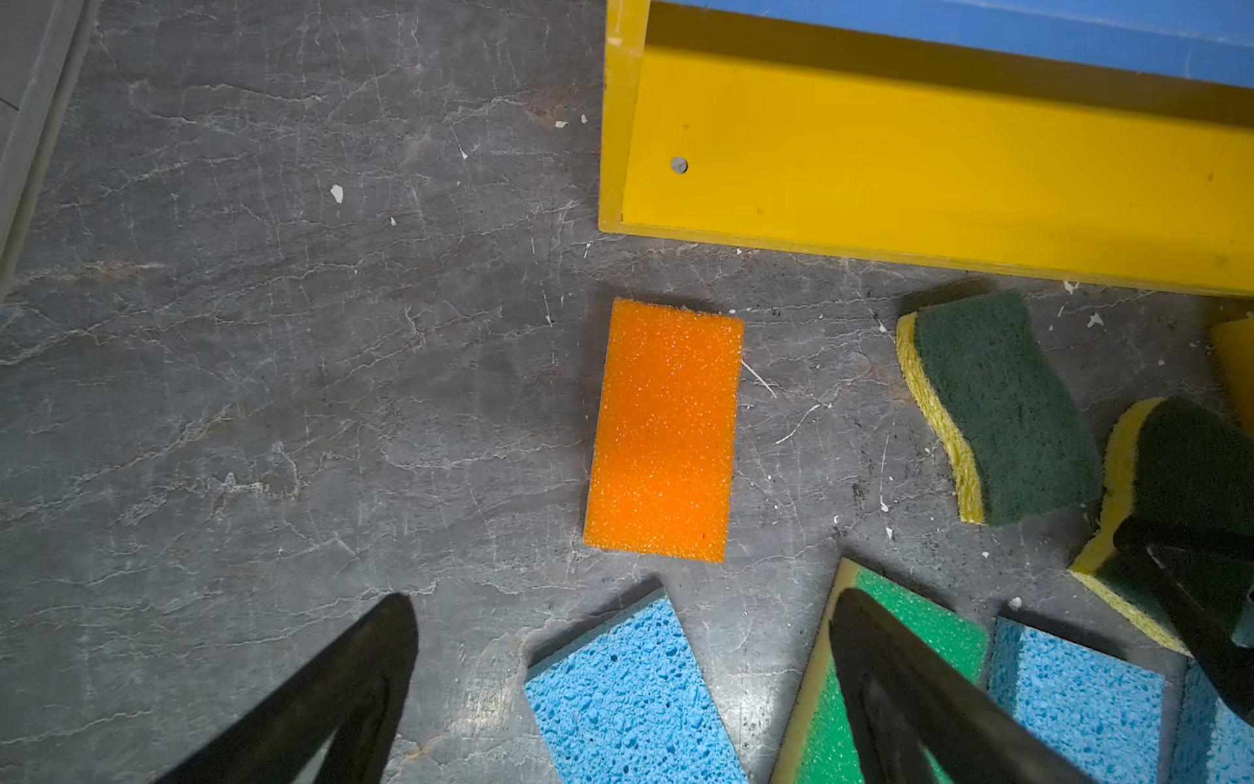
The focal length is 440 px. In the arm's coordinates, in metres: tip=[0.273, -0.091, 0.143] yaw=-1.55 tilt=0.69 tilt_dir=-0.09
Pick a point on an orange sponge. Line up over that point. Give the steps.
Orange sponge: at (663, 432)
Spot straight below the gripper: (605, 546)
Gap right in the image ≈ 0.028 m
Gap up in the image ≈ 0.049 m
Image right, in the arm's axes = (cos(yaw), sin(yaw)) = (cos(-1.55), sin(-1.55)) = (0.021, -1.000)
Image up, in the arm's axes = (-sin(yaw), cos(yaw)) = (1.000, 0.021)
Move = gap right × image right + gap up × image up = 0.028 × (0.021, -1.000) + 0.049 × (1.000, 0.021) = (0.050, -0.027) m
Goal = tip + move = (0.273, -0.091) + (0.050, -0.027) = (0.323, -0.118) m
Distance to move = √(0.050² + (-0.027)²) = 0.057 m
Lined up before moving (within 0.02 m)? 0.057 ≥ 0.02, so no
